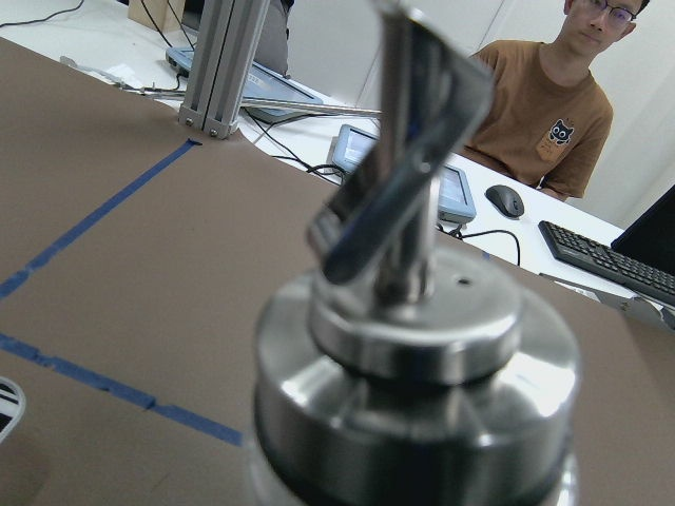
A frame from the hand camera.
Weighing the spot at <478, 363> against the spot at <173, 47> for camera distance, the nearer is the spot at <478, 363>.
The z-distance from the camera to the spot at <552, 229> is 1070 millimetres.
Comparing the spot at <428, 26> with the spot at <45, 287>, the object at greater depth is the spot at <45, 287>.
